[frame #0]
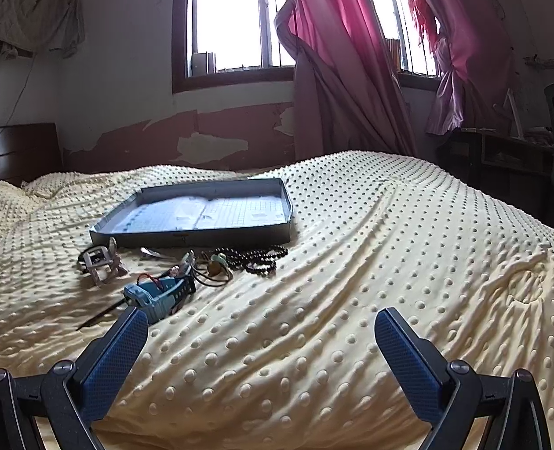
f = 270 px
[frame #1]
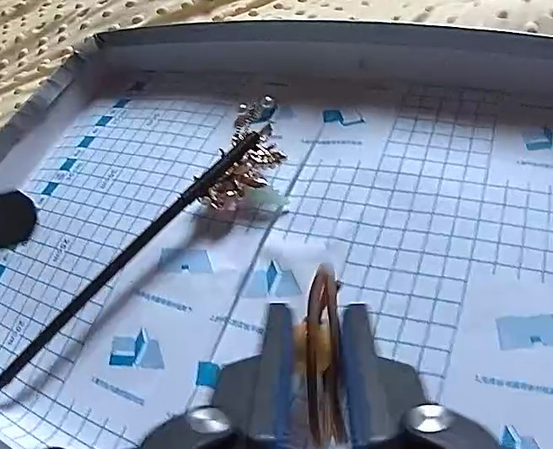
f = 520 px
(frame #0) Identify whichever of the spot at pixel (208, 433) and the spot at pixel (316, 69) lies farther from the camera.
The spot at pixel (316, 69).
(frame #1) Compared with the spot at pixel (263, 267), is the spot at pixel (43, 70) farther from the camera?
Yep.
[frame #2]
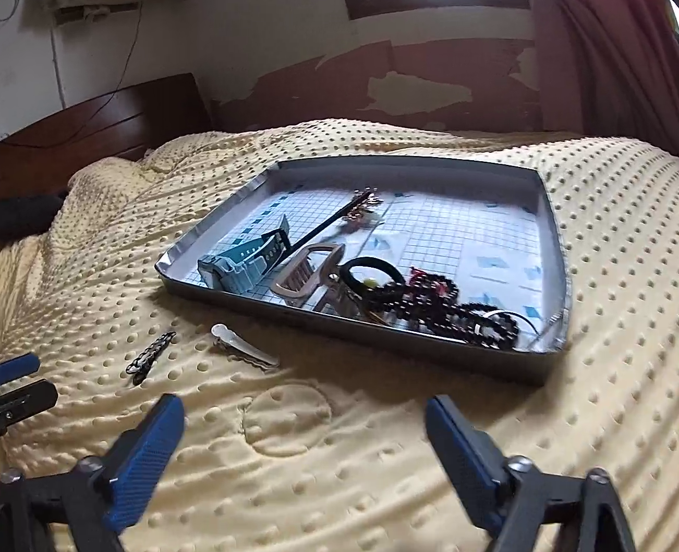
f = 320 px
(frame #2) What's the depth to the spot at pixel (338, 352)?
0.199 m.
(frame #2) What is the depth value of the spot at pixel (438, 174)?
0.346 m.
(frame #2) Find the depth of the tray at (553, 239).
0.217 m.
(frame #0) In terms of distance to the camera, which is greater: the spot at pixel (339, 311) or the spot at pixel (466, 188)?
The spot at pixel (466, 188).
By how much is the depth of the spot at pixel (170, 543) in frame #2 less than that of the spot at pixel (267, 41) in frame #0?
1.153 m.
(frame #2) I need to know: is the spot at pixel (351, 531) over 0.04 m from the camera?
Yep.
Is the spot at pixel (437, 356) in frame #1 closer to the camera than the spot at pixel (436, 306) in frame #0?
Yep.
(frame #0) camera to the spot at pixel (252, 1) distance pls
1.174 m.
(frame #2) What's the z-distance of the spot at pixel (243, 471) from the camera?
0.139 m.
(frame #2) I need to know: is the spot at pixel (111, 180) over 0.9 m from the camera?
Nope.
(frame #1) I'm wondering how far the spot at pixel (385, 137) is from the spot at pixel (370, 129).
0.010 m.
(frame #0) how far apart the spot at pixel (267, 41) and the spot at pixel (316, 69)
0.358 m.
